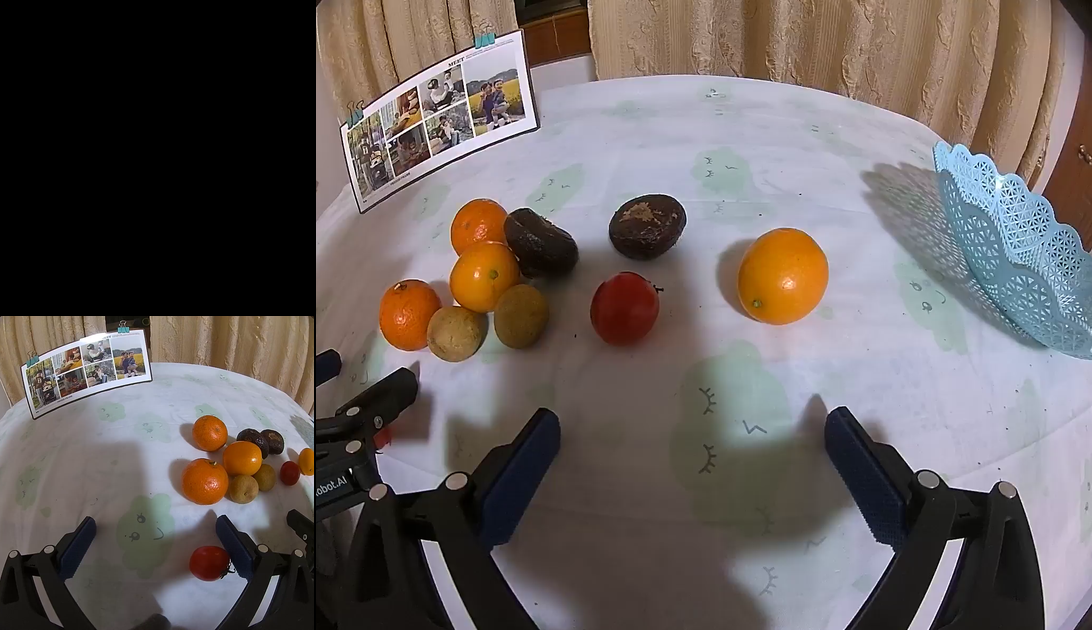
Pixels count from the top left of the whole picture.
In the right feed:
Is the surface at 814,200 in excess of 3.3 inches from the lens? yep
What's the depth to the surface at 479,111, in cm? 26.1 centimetres
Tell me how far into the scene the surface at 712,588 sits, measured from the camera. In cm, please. 7.7 centimetres
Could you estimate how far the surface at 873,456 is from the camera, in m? 0.075 metres
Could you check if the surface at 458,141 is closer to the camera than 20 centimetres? nope
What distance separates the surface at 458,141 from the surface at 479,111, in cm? 4.5 centimetres
